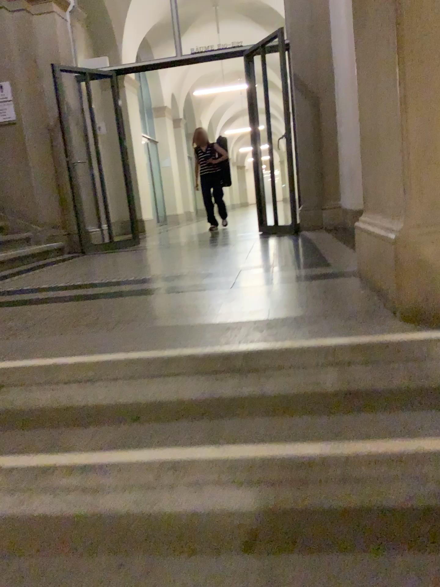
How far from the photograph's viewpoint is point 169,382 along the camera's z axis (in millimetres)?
1456

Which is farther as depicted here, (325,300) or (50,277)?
(50,277)

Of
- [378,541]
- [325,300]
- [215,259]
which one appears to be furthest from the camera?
[215,259]

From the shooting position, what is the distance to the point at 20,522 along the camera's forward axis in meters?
1.21

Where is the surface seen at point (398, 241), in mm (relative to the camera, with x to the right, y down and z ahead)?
(552, -142, 1499)

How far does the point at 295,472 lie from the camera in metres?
1.11

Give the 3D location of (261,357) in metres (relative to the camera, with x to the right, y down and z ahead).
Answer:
(0.12, 0.21, 1.42)

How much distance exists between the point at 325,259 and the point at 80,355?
1685 millimetres

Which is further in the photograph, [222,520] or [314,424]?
[314,424]

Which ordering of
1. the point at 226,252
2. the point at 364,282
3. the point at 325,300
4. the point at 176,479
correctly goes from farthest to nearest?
the point at 226,252
the point at 364,282
the point at 325,300
the point at 176,479

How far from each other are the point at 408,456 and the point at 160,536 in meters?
0.59

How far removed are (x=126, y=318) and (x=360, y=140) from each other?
1178 millimetres

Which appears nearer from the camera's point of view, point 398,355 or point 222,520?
point 222,520

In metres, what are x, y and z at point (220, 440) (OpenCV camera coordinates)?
(0.00, 0.37, 1.19)

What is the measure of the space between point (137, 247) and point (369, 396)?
127 inches

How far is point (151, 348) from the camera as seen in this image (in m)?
1.48

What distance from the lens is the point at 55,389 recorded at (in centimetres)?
151

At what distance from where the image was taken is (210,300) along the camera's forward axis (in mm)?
2053

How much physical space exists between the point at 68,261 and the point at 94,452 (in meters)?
3.00

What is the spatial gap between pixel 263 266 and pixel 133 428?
1611 mm

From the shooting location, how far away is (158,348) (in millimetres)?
1471

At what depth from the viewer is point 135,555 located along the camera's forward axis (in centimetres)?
106

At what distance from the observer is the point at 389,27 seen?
1.50 m
